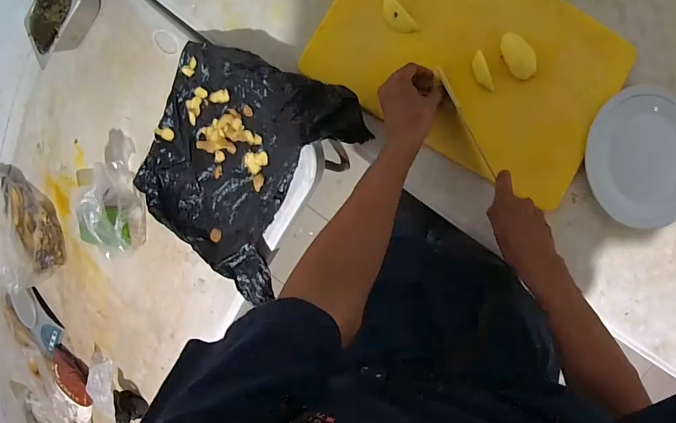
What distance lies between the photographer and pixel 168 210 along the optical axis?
73.2cm

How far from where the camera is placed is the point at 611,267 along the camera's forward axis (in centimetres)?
56.8

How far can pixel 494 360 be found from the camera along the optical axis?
393 mm

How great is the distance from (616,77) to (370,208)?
0.44 m

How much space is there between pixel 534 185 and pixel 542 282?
0.18 metres

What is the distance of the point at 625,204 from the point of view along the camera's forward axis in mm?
538

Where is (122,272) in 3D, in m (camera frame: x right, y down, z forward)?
(-0.468, 0.130, 0.808)

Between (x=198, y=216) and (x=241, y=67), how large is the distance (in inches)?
10.20

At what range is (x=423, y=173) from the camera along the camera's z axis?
2.162ft

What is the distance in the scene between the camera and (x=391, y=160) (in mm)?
464

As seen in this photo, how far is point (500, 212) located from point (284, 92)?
35.1 cm

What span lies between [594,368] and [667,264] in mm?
354

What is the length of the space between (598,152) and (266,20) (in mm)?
566

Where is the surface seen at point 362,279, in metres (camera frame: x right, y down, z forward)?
(0.021, 0.062, 0.383)

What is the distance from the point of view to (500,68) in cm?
54.4

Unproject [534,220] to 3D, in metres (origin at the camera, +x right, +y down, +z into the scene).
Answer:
(0.252, 0.014, 0.501)

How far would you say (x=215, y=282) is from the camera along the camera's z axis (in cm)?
74.1

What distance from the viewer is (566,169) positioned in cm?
55.7
